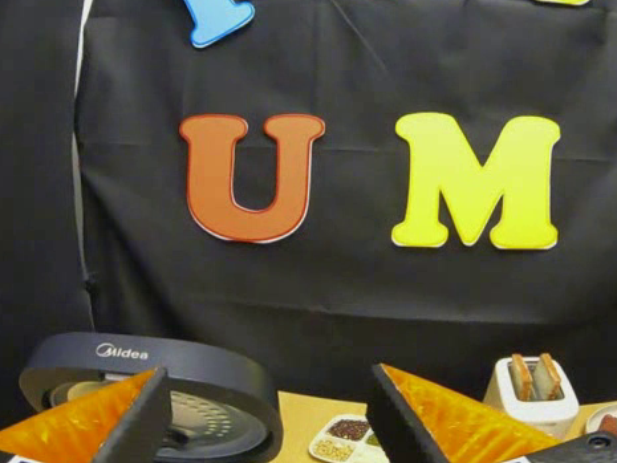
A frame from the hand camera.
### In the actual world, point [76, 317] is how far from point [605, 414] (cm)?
117.8 centimetres

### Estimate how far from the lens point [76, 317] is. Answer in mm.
922 millimetres

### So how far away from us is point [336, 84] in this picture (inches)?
31.2 inches

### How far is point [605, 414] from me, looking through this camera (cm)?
56.6 centimetres

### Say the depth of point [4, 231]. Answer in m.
0.728 metres

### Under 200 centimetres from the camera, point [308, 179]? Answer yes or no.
yes

